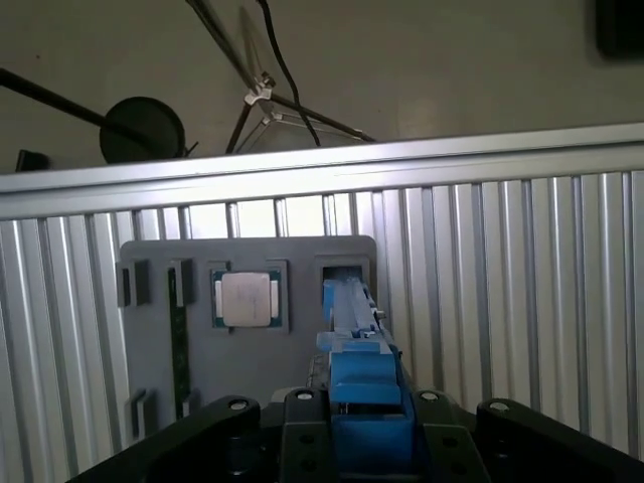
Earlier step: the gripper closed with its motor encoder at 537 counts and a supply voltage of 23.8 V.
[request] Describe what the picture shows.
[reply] A gripper with blue parts reaches over a grey fixture holding a square chip and a thin green strip on a grooved metal surface, with stand legs on the floor beyond.
[request] I'd like the distance from the camera to the square chip @ (249, 298).
[reply] Roughly 303 mm.
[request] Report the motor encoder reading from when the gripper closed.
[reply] The motor encoder read 537 counts when the gripper closed.
[request] What's the additional depth of the tray @ (303, 253) compared with the disk @ (352, 313)?
[reply] Roughly 132 mm.
[request] What's the distance between pixel (81, 387) and the disk @ (352, 313)?
[reply] Roughly 272 mm.
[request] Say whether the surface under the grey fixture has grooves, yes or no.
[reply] Yes, it does.
[request] how far the tray @ (303, 253) from the square chip @ (249, 298)
[reply] Roughly 54 mm.
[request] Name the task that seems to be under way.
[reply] Handling computer parts in a fixture
